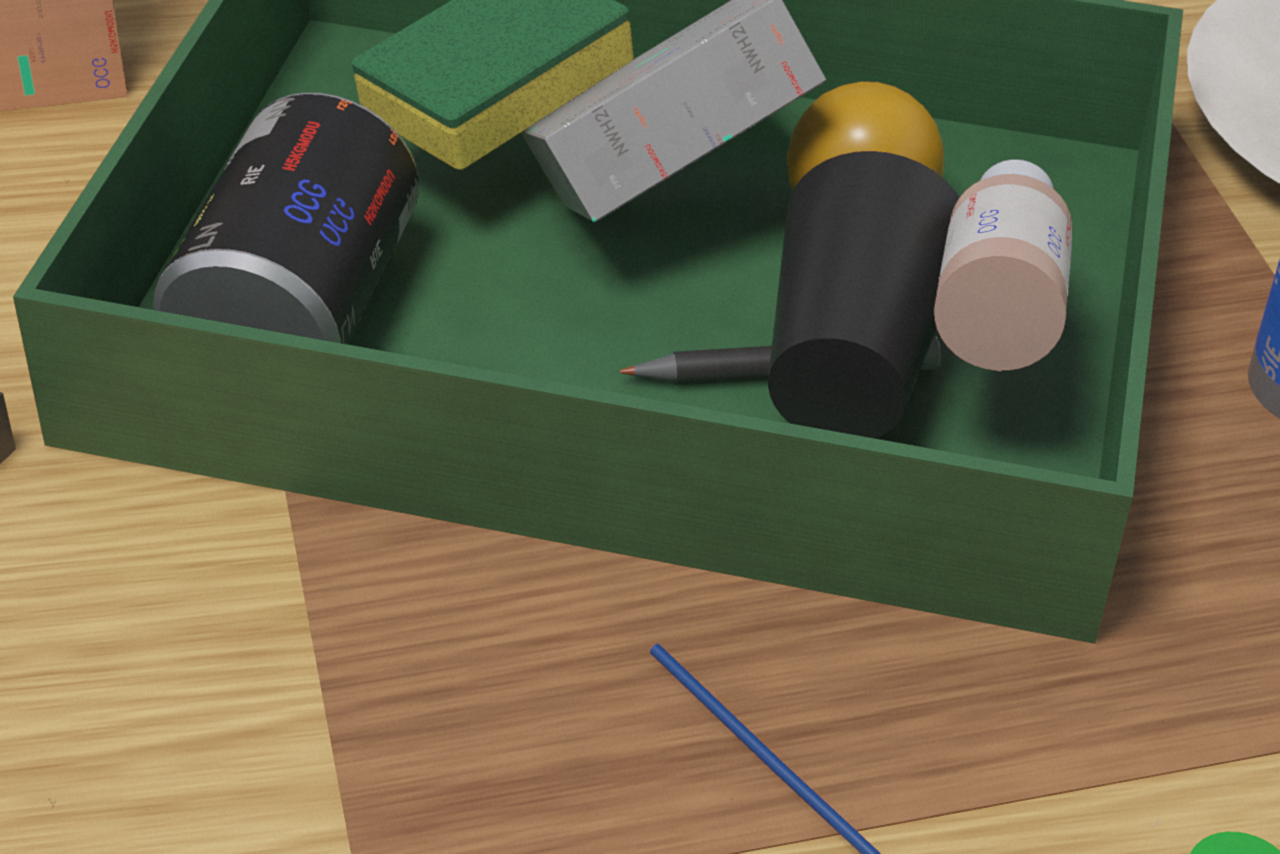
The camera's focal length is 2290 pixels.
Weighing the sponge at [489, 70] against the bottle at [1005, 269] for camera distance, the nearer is the bottle.
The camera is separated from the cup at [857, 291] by 84.2 centimetres.
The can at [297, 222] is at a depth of 85.7 centimetres.
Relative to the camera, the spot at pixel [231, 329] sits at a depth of 81.2 centimetres.
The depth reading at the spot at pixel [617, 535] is 83.4 centimetres.
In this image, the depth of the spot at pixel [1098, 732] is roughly 78.7 centimetres.
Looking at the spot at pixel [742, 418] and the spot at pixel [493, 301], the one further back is the spot at pixel [493, 301].
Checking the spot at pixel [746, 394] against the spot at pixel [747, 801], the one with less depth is the spot at pixel [747, 801].
